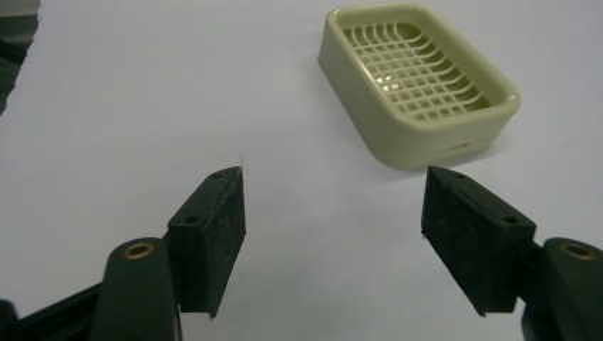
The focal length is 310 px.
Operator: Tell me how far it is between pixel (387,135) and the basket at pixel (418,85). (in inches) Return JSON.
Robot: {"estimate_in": 2}
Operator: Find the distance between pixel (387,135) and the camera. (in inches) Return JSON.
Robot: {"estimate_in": 7}
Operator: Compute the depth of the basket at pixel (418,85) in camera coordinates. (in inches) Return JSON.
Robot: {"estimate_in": 8}
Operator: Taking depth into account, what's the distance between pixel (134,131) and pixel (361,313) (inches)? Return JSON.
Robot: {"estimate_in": 6}
